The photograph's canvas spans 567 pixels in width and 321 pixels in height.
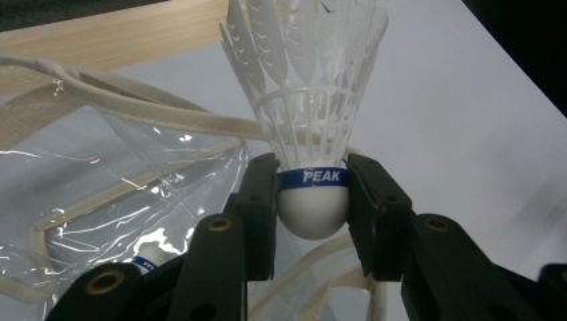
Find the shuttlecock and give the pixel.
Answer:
(312,121)

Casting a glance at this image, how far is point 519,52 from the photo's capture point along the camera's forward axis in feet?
1.730

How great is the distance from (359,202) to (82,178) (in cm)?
28.4

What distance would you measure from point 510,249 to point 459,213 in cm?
7.9

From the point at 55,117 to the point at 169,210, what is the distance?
0.122 meters

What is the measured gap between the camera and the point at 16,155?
0.873ft

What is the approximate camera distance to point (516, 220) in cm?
38.3

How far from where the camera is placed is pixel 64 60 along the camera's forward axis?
31.4cm

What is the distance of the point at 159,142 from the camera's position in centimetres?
30.2

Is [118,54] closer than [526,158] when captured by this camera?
Yes

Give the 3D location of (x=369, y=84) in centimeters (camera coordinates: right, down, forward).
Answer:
(12.0, -10.6, 40.6)

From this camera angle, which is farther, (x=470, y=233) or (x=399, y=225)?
(x=470, y=233)

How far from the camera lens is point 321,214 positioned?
8.5 cm

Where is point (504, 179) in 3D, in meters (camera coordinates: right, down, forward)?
(0.309, 0.027, 0.402)

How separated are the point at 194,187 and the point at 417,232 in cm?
25.9

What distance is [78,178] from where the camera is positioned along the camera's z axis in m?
0.272

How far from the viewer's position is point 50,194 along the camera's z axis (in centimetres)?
26.2

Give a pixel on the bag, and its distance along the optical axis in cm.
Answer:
(121, 194), 27.5 cm

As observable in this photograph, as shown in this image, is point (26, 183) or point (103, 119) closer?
point (26, 183)
